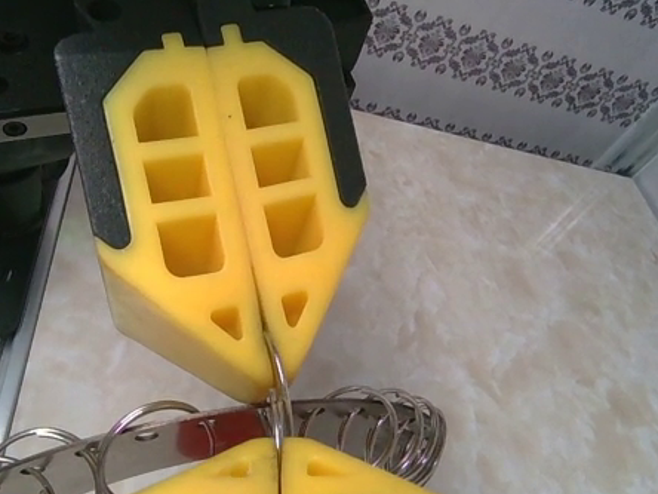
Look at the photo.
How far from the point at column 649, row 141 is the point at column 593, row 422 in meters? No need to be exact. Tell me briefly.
0.50m
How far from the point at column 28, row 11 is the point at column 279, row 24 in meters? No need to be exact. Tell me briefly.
0.05m
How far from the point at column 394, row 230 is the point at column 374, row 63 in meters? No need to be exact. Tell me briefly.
0.26m
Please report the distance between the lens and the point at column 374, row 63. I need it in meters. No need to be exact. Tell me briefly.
About 0.73m.
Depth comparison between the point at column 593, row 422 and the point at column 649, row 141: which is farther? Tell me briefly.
Farther: the point at column 649, row 141
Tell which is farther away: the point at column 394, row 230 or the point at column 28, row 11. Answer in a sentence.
The farther one is the point at column 394, row 230.
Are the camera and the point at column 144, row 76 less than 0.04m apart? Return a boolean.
False
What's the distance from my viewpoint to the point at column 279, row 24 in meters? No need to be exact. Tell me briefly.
0.11m.
